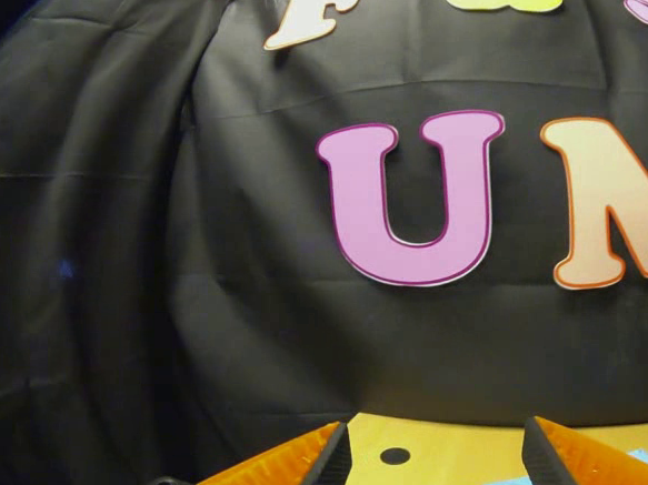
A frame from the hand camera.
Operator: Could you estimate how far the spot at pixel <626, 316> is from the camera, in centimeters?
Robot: 37.4cm.
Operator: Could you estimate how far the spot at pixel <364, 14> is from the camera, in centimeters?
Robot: 56.9cm.
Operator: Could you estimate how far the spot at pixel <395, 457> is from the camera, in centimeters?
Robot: 48.1cm.
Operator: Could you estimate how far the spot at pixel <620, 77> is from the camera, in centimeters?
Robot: 35.3cm.
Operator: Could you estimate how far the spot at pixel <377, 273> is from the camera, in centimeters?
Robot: 56.3cm.
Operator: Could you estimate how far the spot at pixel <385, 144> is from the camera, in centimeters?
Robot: 53.5cm.
